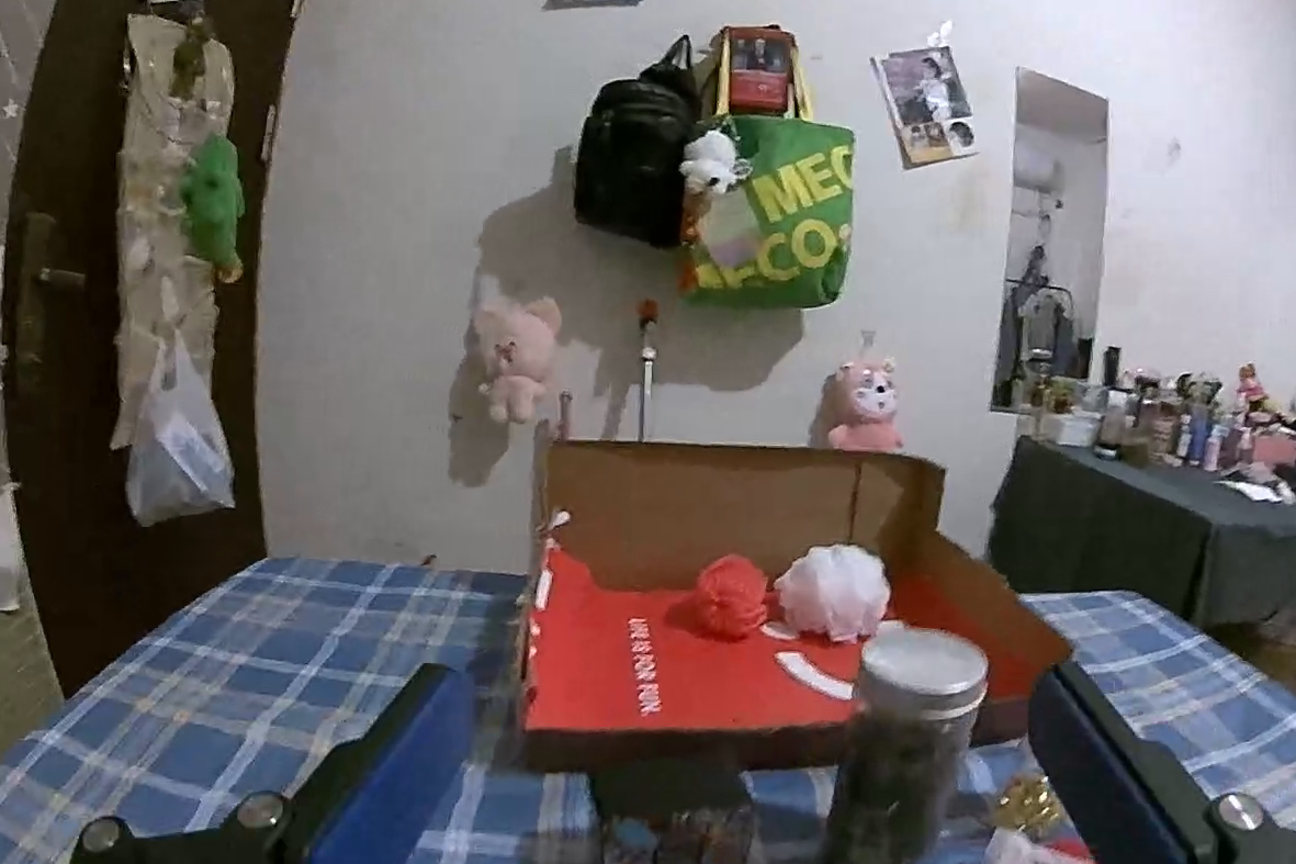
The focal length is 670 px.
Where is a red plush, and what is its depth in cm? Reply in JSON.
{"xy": [731, 588], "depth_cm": 52.4}
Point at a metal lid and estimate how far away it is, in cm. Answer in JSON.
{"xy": [925, 673], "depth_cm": 26.3}
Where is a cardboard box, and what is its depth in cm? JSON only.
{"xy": [621, 677], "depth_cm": 45.4}
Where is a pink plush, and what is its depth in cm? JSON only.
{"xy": [517, 336], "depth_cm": 125.9}
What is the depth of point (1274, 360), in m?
1.656
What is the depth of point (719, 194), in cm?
114.9
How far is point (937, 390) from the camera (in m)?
1.509
